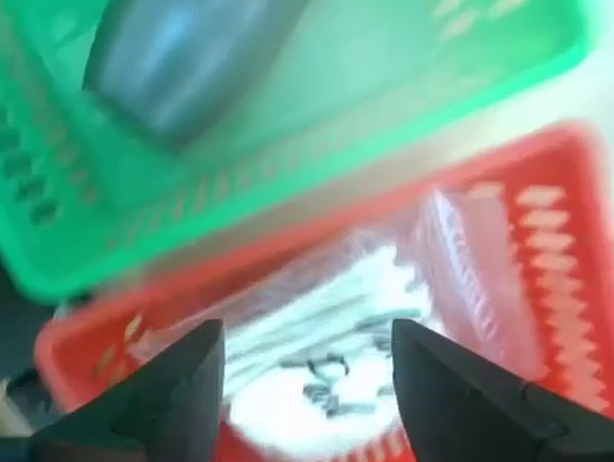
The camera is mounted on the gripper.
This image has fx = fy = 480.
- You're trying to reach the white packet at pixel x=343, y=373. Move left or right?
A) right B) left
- A)
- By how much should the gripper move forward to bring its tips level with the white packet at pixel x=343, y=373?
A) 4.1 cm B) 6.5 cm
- A)
